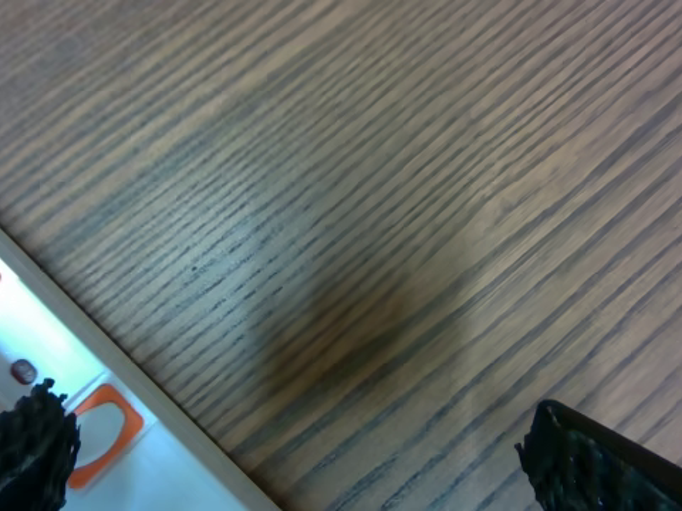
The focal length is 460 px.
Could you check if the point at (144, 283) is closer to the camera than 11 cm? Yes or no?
no
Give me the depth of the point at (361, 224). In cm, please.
14.6 cm
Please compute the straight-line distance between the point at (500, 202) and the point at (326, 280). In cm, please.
6.1 cm
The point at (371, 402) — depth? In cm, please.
14.0 cm
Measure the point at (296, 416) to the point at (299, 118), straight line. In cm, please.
9.3 cm
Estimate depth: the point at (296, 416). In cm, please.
13.8 cm
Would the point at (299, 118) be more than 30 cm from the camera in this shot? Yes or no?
no
